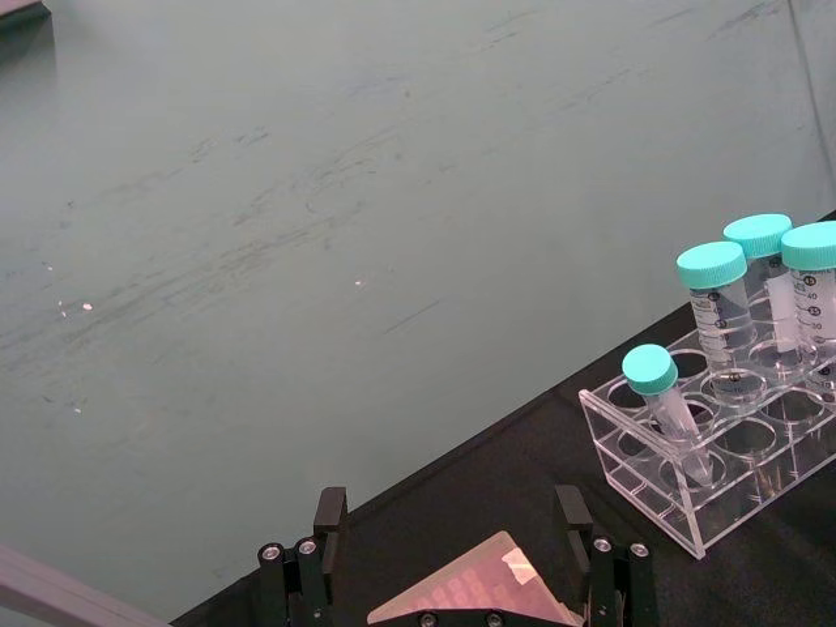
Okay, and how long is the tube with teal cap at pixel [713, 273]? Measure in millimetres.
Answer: close to 76 mm
